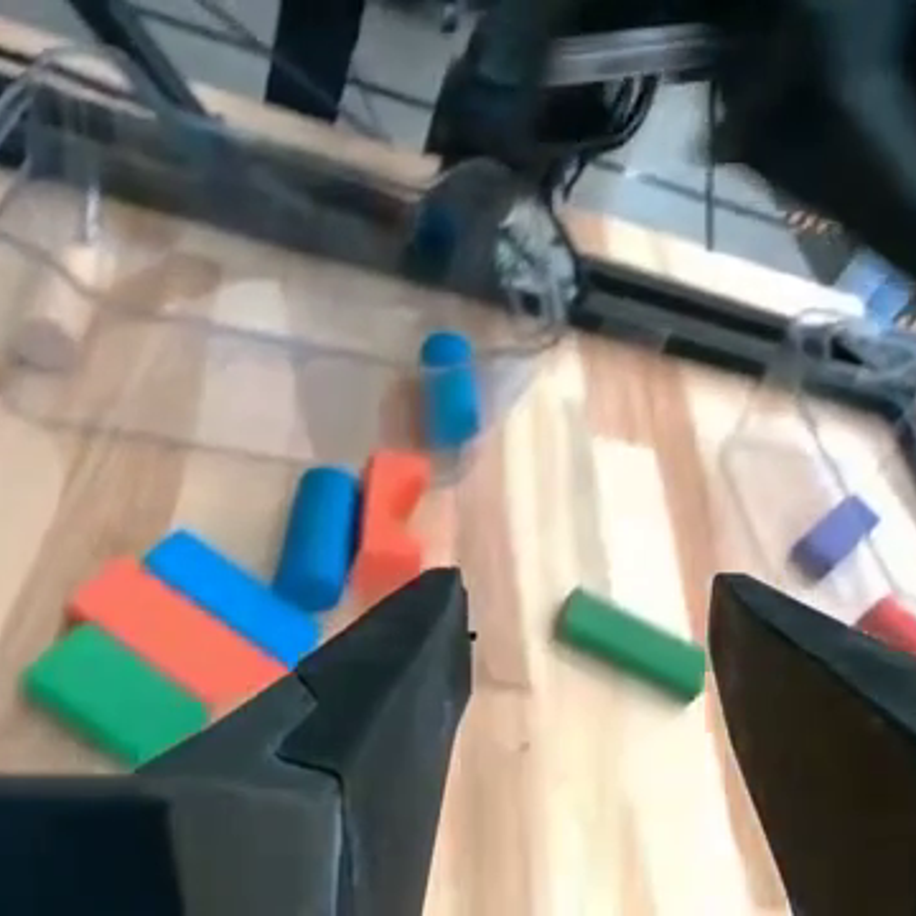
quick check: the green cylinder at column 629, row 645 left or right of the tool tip Right, as far as I can tell.
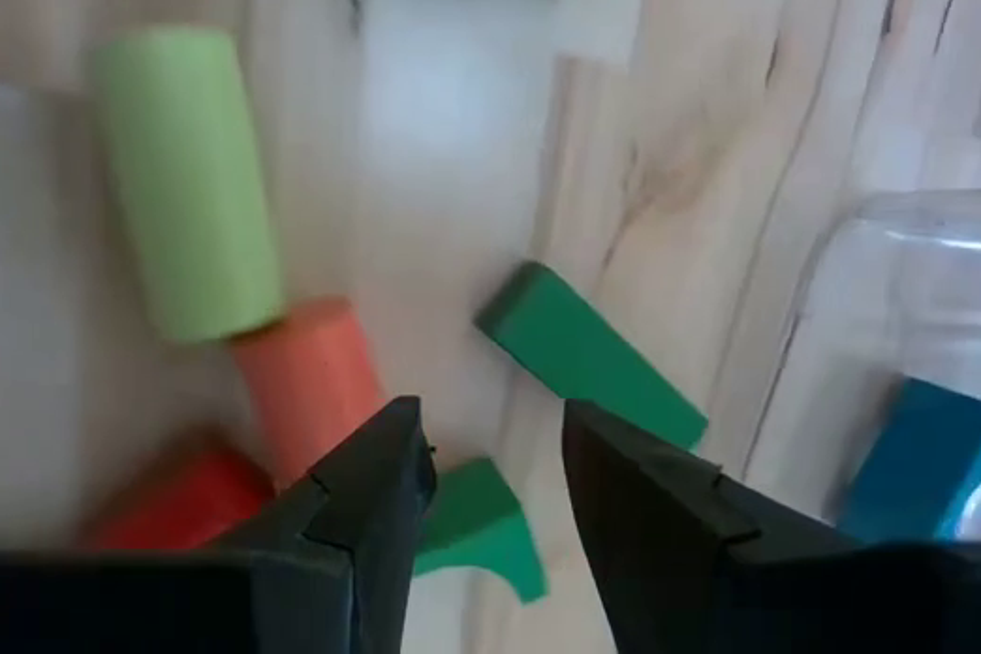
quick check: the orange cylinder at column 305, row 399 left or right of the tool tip Left, as far as I can tell.
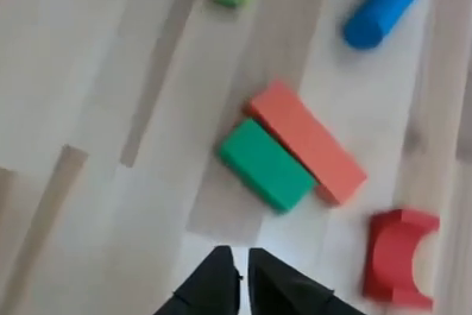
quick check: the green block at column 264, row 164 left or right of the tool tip Right, as far as I can tell.
